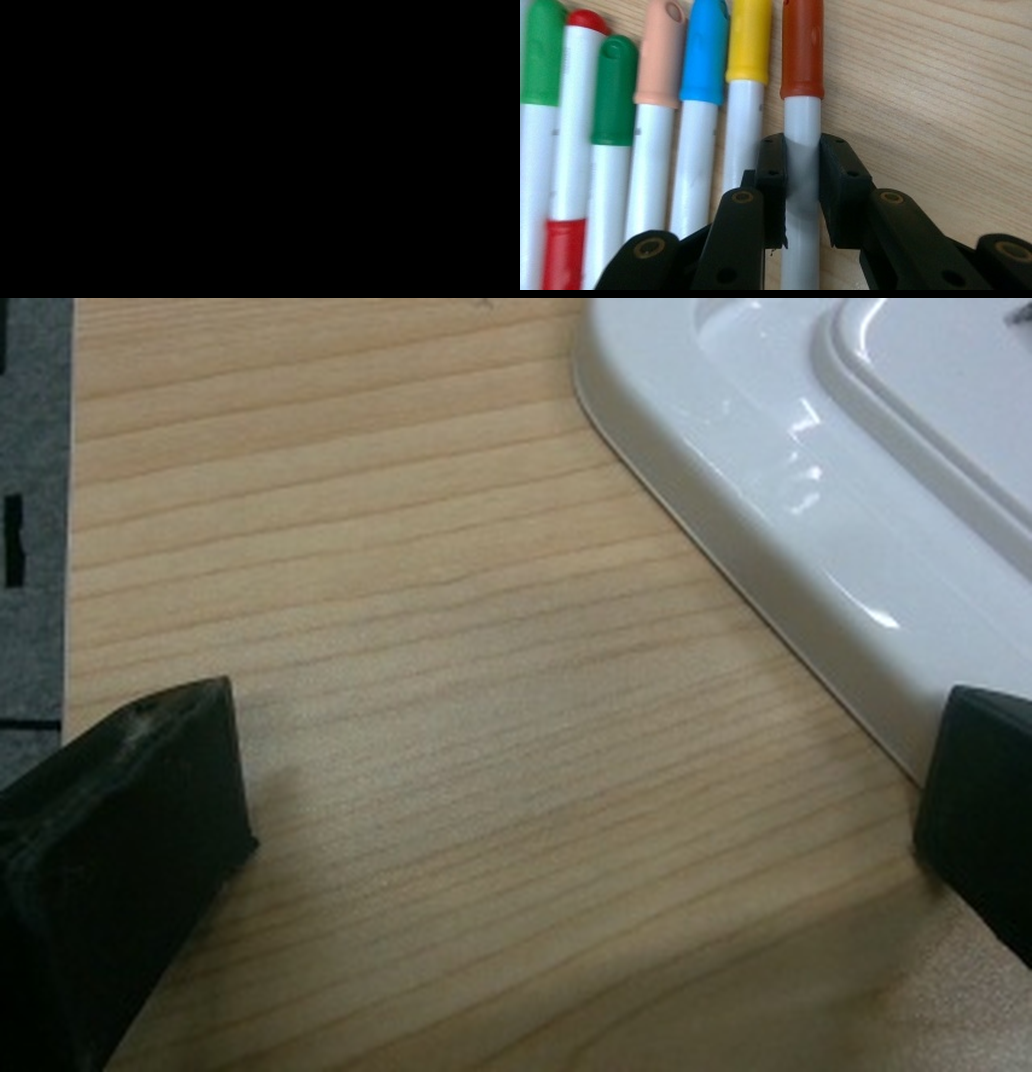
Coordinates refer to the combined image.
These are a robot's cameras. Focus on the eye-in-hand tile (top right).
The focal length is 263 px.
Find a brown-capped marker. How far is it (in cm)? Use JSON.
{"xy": [800, 67], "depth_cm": 8.6}
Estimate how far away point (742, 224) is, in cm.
6.0
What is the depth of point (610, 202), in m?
0.11
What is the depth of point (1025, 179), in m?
0.11
